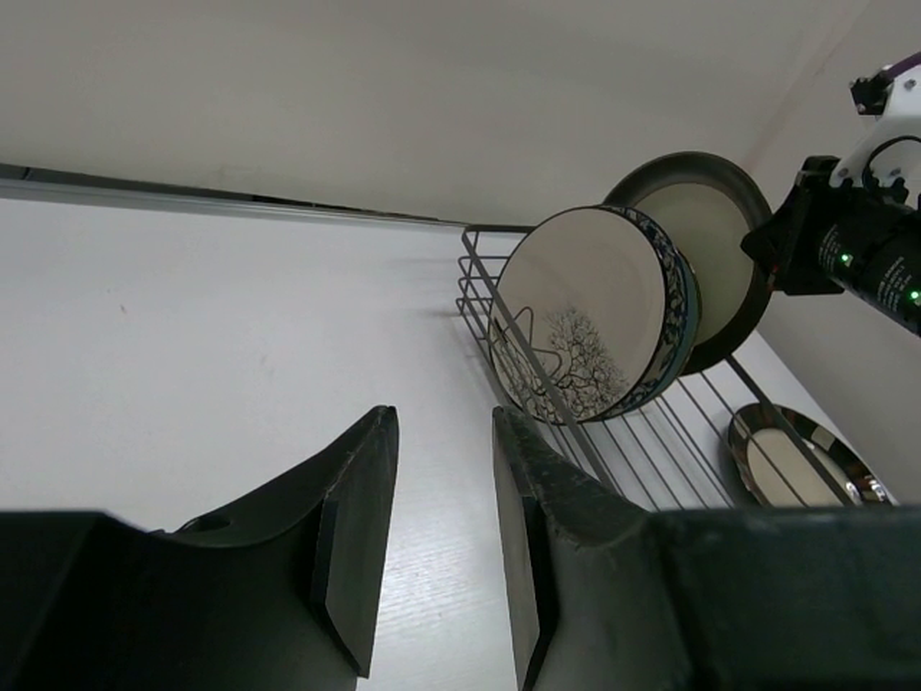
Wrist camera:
tool tip to the patterned plate near (593, 287), distance please
Give it in mm. 405
